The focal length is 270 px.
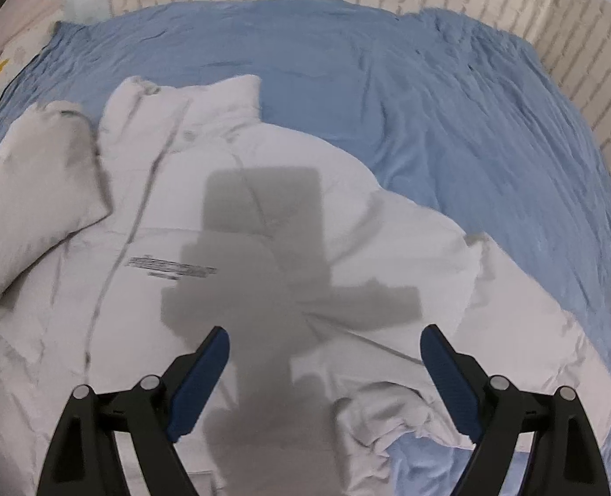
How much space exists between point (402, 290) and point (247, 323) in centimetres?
10.8

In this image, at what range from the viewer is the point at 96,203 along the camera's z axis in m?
0.205

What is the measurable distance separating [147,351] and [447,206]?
31.7 cm

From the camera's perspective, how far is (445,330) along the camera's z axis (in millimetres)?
164

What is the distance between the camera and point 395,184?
0.913 feet

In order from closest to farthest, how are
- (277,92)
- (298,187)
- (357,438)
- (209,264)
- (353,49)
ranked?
(357,438) → (209,264) → (298,187) → (277,92) → (353,49)

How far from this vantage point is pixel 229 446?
0.448 ft

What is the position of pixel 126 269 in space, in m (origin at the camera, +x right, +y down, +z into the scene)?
(-0.144, 0.016, 0.183)

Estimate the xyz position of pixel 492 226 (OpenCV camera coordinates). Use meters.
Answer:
(0.222, -0.027, 0.267)

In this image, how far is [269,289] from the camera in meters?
0.186

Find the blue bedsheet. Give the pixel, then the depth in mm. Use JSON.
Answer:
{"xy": [454, 117], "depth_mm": 366}

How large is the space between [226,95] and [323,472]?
0.364 m

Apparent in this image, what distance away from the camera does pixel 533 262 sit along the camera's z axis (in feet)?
0.816

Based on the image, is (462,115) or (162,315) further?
(462,115)

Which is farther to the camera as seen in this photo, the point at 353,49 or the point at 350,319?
the point at 353,49

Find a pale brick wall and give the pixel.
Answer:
(608, 94)

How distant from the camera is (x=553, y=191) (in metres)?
0.319

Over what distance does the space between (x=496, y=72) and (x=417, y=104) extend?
44.9 centimetres

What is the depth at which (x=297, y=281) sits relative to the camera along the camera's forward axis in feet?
0.633

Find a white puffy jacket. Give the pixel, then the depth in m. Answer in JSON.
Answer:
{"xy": [366, 226], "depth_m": 0.218}
